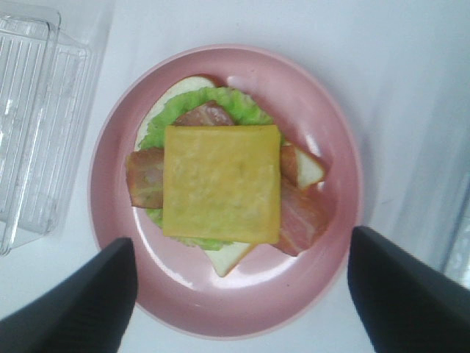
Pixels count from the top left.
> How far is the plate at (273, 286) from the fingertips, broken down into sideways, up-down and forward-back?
Right: 3.1 centimeters, down: 11.2 centimeters and forward: 12.2 centimeters.
